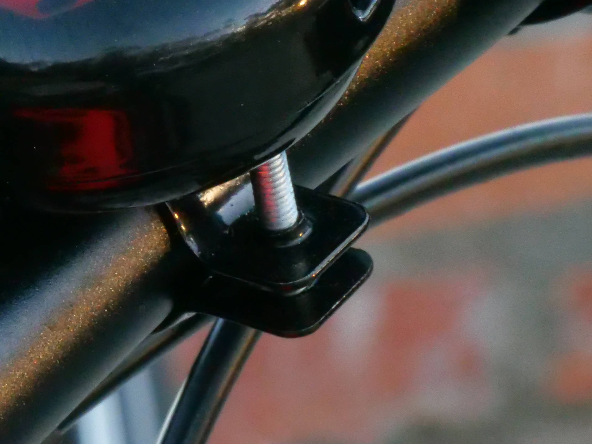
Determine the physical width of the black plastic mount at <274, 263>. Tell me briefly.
Measured across, the black plastic mount at <274, 263> comes to 0.7 in.

